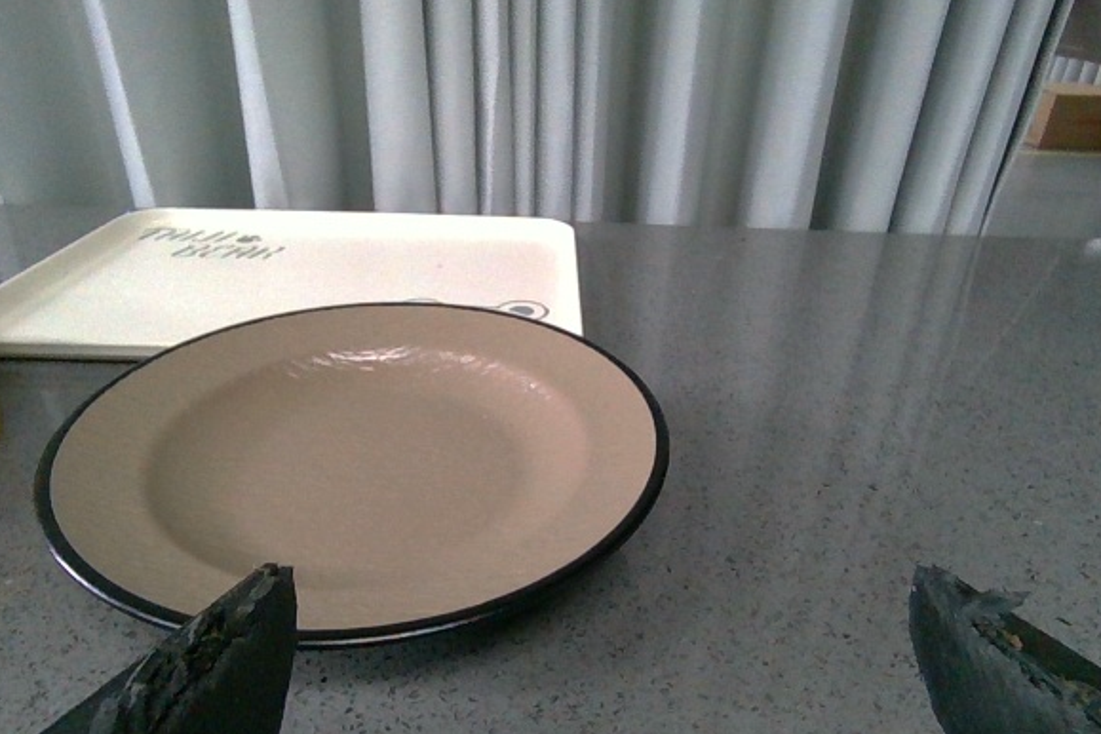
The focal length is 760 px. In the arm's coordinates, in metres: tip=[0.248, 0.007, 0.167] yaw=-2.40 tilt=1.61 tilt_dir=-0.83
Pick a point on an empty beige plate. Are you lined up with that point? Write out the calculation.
Empty beige plate: pixel (373, 459)
Spot straight below the gripper: below the image
Offset right in the image ≈ -0.075 m
Offset up in the image ≈ 0.201 m
Image right, in the arm's axes = (cos(yaw), sin(yaw)) = (cos(-2.40), sin(-2.40)) = (-0.737, -0.675)
Image up, in the arm's axes = (-sin(yaw), cos(yaw)) = (0.675, -0.737)
Move = offset right · image right + offset up · image up = -0.075 · (-0.737, -0.675) + 0.201 · (0.675, -0.737) = (0.191, -0.098) m
New position = tip + move = (0.248, 0.007) + (0.191, -0.098) = (0.439, -0.091) m
Distance to move = √(0.191² + (-0.098)²) = 0.215 m
Lined up (within 0.02 m)? 0.215 ≥ 0.02, so no
